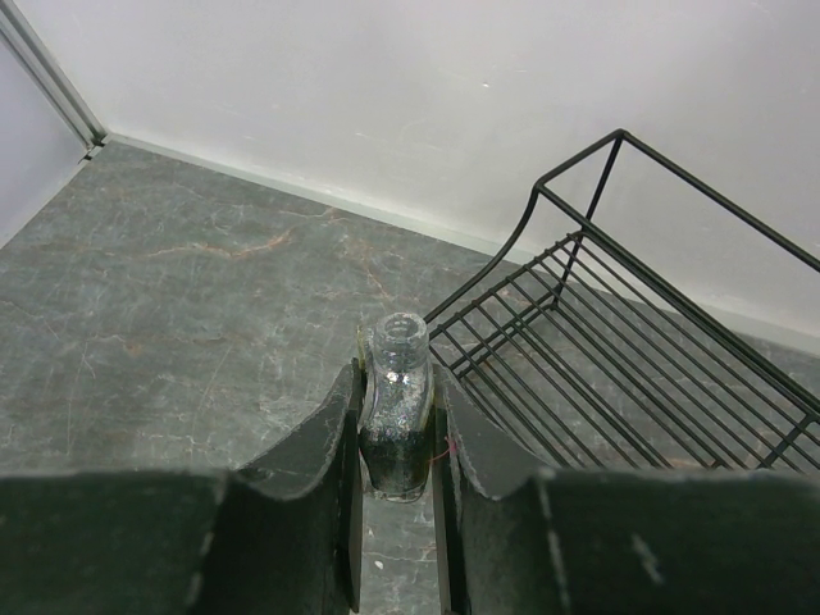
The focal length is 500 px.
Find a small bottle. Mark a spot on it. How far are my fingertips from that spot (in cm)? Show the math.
Where the fingertips would meet: at (401, 378), depth ~ 14.9 cm
Small bottle: at (393, 428), depth ~ 11.5 cm
Ahead = object depth - fingertip depth = 11.5 - 14.9 = -3.4 cm
Right of the fingertips ~ -0.1 cm
Down from the fingertips ~ 0.7 cm
Total distance = sqrt(ahead**2 + right**2 + down**2) = sqrt((-3.4)**2 + (-0.1)**2 + 0.7**2) = 3.5 cm
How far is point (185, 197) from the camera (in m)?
0.67
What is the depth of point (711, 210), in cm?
46.7
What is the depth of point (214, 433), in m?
0.50
